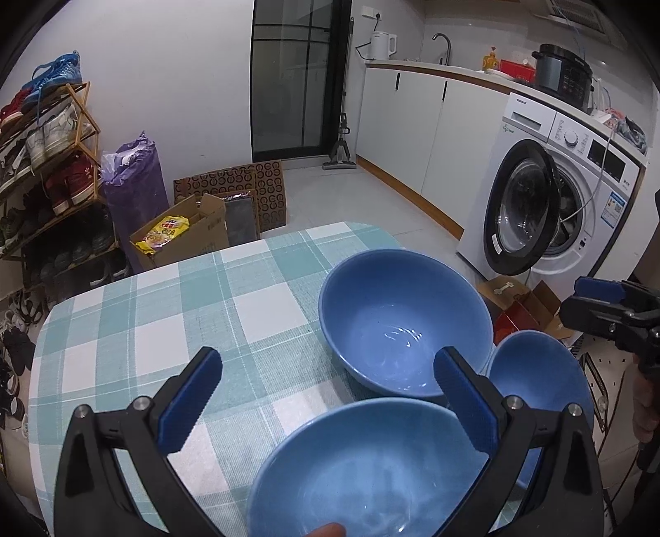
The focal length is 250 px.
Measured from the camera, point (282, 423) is 0.21 metres away.
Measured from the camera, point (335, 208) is 1.40 metres away.
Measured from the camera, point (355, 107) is 1.61 metres away.
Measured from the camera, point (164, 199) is 0.82 metres away.
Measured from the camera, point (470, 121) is 0.91 metres away.
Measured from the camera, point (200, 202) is 0.86 metres away.
